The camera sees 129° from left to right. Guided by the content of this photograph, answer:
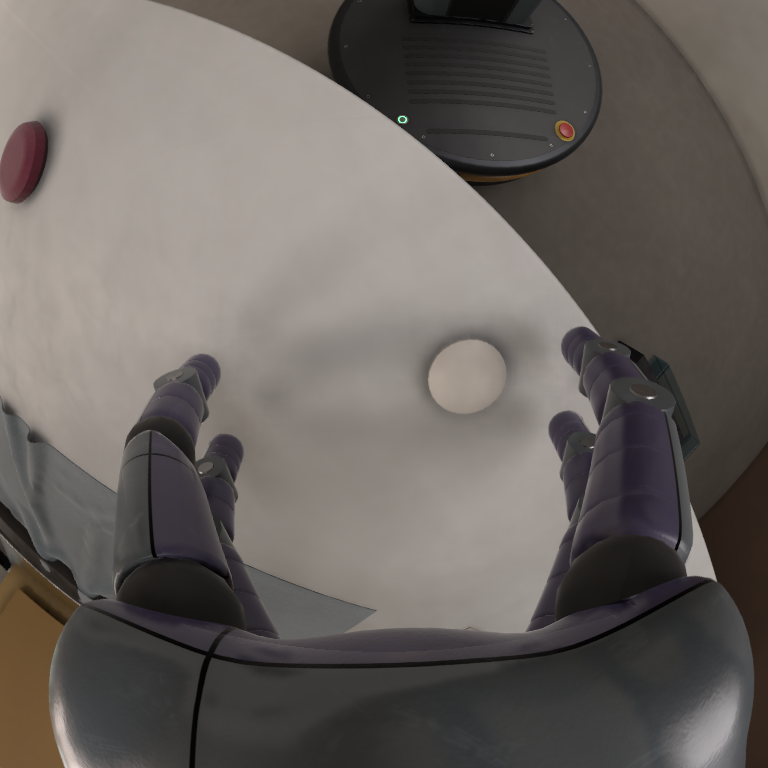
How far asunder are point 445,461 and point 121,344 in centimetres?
22.1

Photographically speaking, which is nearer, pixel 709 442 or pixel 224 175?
pixel 224 175

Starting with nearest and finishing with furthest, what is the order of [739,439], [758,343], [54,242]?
1. [54,242]
2. [758,343]
3. [739,439]

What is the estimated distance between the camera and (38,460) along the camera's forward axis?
0.211 meters

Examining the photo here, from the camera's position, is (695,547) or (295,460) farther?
(695,547)

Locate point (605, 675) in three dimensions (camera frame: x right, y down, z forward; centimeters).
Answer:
(2.2, 2.9, 1.9)

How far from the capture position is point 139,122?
116mm

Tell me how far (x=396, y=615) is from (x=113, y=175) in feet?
1.406

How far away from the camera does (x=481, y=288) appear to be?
0.161m

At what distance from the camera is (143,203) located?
13.8cm

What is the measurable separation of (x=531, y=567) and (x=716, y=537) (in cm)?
226.1

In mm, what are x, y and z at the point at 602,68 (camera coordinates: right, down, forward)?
(669, -966, 561)

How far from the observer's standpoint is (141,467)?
61 mm

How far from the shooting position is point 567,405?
189mm

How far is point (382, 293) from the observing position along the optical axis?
0.163 metres

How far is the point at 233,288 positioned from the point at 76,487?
286 millimetres

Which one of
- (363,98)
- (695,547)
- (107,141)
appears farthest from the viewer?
(363,98)

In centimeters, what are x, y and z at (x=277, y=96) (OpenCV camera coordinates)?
(-5.2, -14.0, 11.9)

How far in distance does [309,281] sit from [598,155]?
1.053m

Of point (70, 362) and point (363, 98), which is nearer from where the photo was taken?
point (70, 362)

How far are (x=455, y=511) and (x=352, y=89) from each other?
2.280 feet

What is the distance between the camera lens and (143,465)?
0.202ft

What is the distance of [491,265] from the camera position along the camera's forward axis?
0.156 m
